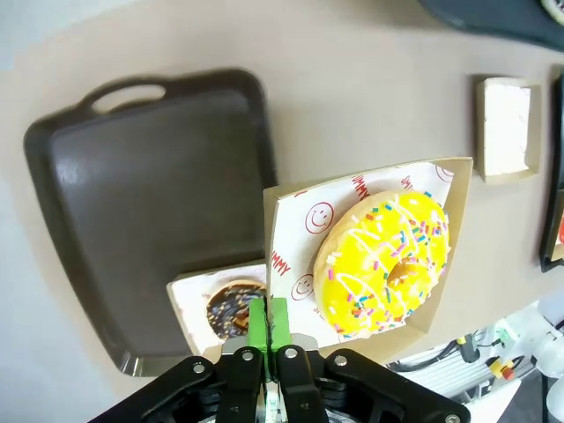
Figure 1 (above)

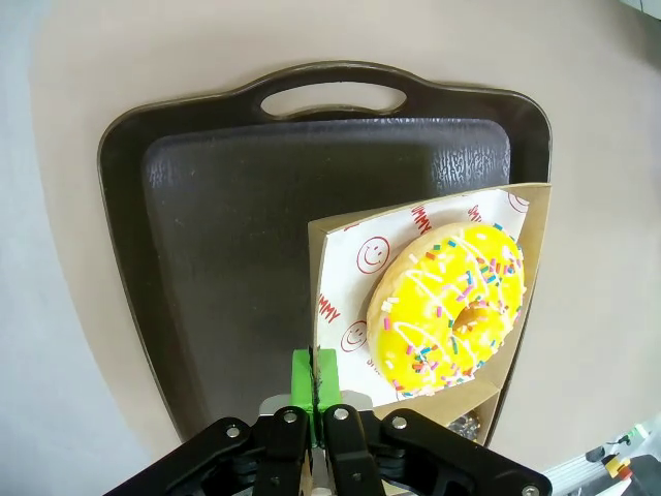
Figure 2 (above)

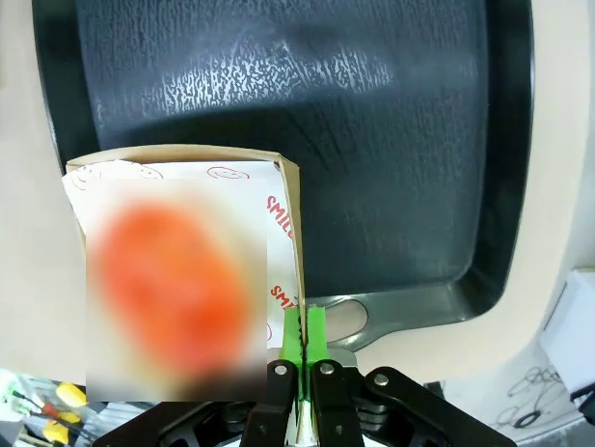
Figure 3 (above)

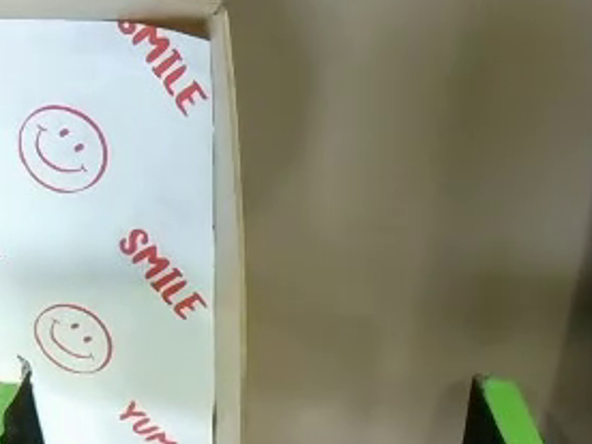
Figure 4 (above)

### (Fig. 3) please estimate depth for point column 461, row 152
roughly 0.200 meters

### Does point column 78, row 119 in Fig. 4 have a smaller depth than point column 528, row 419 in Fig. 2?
yep

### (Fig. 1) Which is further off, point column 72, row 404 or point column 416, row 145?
point column 72, row 404

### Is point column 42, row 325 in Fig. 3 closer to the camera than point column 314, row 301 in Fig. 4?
nope

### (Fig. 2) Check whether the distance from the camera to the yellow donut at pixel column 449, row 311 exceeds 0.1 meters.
yep

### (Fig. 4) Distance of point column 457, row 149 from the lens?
roughly 0.136 meters

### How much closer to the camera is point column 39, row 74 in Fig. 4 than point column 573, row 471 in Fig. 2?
0.592 meters

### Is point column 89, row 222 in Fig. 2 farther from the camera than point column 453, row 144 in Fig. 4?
yep

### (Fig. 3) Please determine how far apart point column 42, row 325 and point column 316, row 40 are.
roughly 0.356 meters

